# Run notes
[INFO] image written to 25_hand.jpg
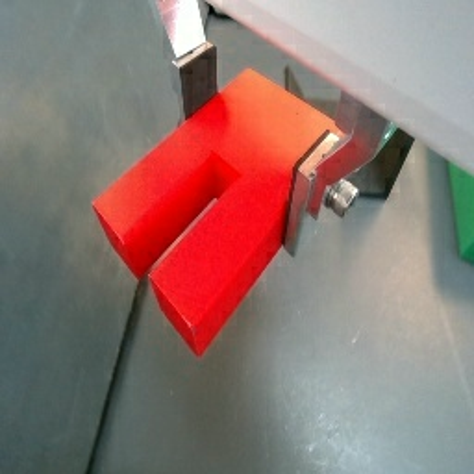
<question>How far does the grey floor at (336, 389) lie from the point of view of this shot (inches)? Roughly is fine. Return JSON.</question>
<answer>{"value_in": 8}</answer>
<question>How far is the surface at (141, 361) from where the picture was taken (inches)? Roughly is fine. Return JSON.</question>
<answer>{"value_in": 8}</answer>
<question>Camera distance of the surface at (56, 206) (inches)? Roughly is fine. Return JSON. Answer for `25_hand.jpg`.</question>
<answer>{"value_in": 8}</answer>
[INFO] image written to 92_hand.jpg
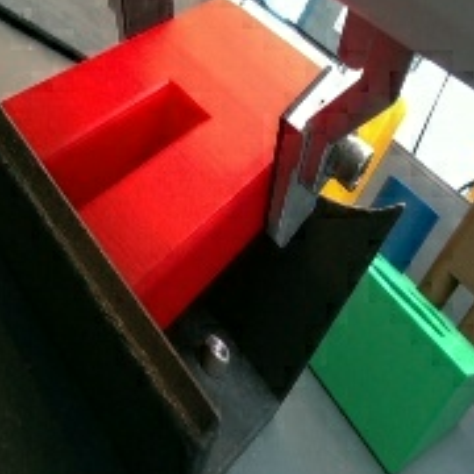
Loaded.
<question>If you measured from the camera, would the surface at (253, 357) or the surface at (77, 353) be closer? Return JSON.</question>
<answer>{"value": "surface at (77, 353)"}</answer>
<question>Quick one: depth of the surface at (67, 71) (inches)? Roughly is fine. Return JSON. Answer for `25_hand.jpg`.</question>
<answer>{"value_in": 9}</answer>
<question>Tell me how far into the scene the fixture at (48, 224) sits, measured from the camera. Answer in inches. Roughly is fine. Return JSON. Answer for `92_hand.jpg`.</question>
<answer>{"value_in": 3}</answer>
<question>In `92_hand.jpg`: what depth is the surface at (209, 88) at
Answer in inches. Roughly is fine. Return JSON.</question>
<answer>{"value_in": 5}</answer>
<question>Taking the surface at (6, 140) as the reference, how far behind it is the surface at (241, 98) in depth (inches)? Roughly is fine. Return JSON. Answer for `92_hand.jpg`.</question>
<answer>{"value_in": 2}</answer>
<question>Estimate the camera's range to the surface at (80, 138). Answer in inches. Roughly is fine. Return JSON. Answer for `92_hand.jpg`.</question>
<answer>{"value_in": 4}</answer>
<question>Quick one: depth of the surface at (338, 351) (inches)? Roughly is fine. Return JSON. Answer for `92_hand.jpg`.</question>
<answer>{"value_in": 9}</answer>
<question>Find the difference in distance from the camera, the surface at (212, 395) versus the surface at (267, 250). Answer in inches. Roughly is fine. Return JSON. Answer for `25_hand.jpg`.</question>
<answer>{"value_in": 3}</answer>
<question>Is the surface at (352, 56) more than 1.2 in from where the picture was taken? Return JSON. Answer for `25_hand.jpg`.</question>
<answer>{"value": true}</answer>
